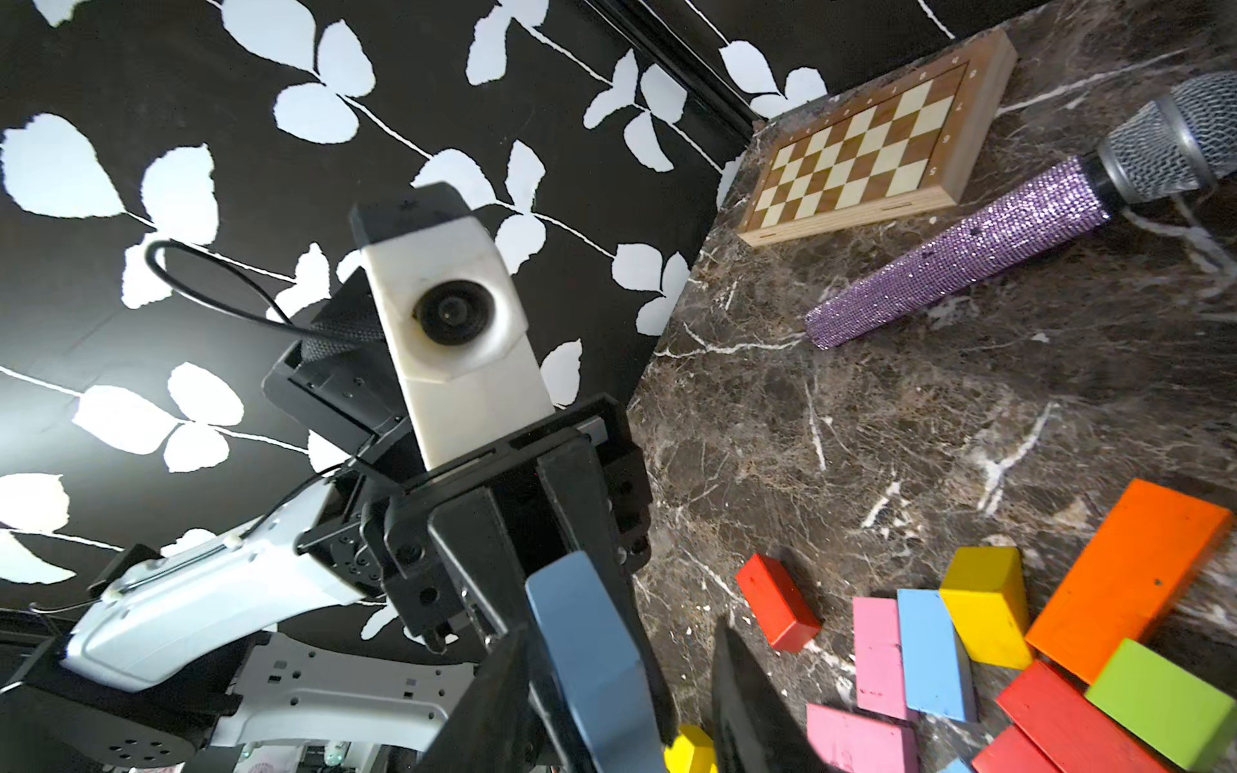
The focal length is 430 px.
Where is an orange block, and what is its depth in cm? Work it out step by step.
Pixel: (788, 621)
Edge pixels: (756, 616), (798, 590)
Apparent size = √((798 - 756)² + (616 - 590)²) = 49 px
Actual size ≈ 3.7 cm
Distance from the camera = focal length · actual size / apparent size = 430 · 3.7 / 49 = 32.5 cm
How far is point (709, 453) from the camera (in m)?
0.487
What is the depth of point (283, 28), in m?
0.498
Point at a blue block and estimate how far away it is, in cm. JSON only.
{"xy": [934, 658], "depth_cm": 24.1}
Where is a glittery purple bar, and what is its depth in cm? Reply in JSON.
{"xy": [1045, 213], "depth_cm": 25.3}
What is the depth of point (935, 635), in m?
0.245
